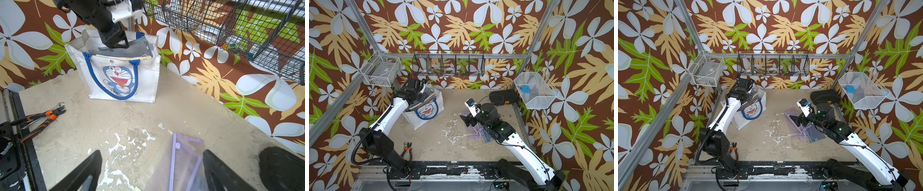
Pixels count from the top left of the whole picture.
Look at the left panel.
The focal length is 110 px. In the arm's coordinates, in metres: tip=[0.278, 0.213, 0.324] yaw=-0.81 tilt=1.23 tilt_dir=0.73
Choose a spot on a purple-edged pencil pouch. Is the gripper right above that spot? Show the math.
Purple-edged pencil pouch: pixel (184, 162)
Where the gripper would land: (142, 190)
Offset right in the picture ≈ 0.142 m
Offset up in the picture ≈ 0.074 m
Picture right, in the arm's axes = (cos(yaw), sin(yaw)) = (cos(-0.81), sin(-0.81)) = (0.689, -0.724)
Picture up, in the arm's axes = (-sin(yaw), cos(yaw)) = (0.724, 0.689)
Move = offset right × picture right + offset up × picture up = 0.142 × (0.689, -0.724) + 0.074 × (0.724, 0.689) = (0.151, -0.052) m
Goal = tip + move = (0.278, 0.213) + (0.151, -0.052) = (0.429, 0.161) m
Length of the move = √(0.151² + (-0.052)²) = 0.160 m
Lined up (within 0.02 m)? 0.160 ≥ 0.02, so no
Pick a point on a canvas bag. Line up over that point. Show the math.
Canvas bag: pixel (144, 79)
Where the gripper would land: (142, 190)
Offset right in the picture ≈ -0.016 m
Offset up in the picture ≈ 0.307 m
Picture right, in the arm's axes = (cos(yaw), sin(yaw)) = (cos(-0.81), sin(-0.81)) = (0.689, -0.724)
Picture up, in the arm's axes = (-sin(yaw), cos(yaw)) = (0.724, 0.689)
Move = offset right × picture right + offset up × picture up = -0.016 × (0.689, -0.724) + 0.307 × (0.724, 0.689) = (0.211, 0.223) m
Goal = tip + move = (0.278, 0.213) + (0.211, 0.223) = (0.489, 0.436) m
Length of the move = √(0.211² + 0.223²) = 0.307 m
Lined up to begin with (within 0.02 m)? 0.307 ≥ 0.02, so no
